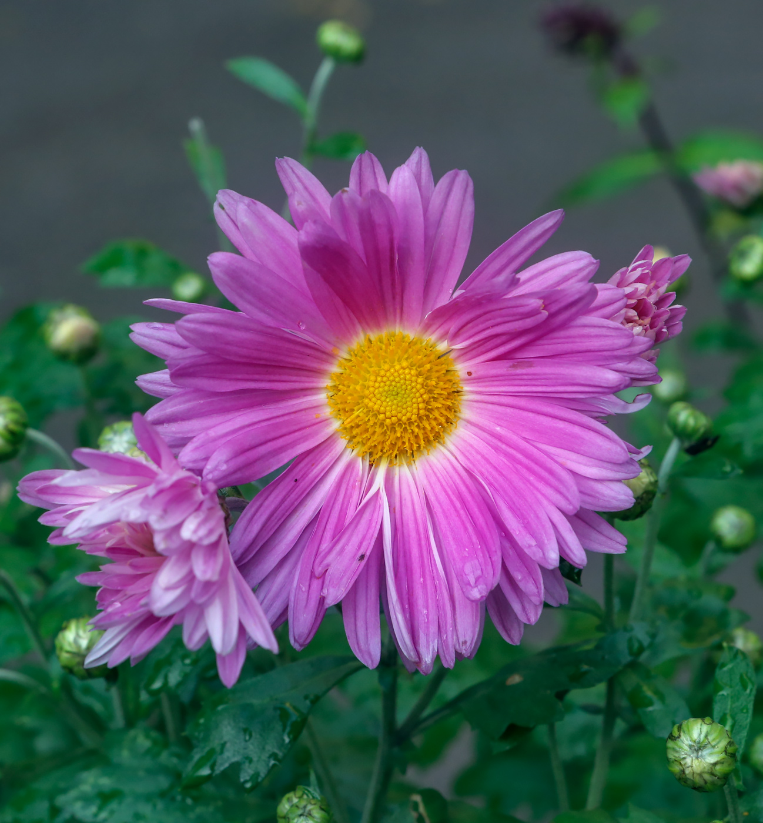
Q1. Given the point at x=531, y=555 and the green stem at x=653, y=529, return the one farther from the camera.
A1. the green stem at x=653, y=529

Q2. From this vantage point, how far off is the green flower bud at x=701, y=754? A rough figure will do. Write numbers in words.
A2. eighteen centimetres

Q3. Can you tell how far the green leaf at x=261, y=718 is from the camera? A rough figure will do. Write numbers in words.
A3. eighteen centimetres

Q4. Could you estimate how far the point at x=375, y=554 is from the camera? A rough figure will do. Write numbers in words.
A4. eighteen centimetres

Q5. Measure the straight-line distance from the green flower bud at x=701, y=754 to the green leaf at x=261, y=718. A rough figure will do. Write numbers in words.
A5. six centimetres

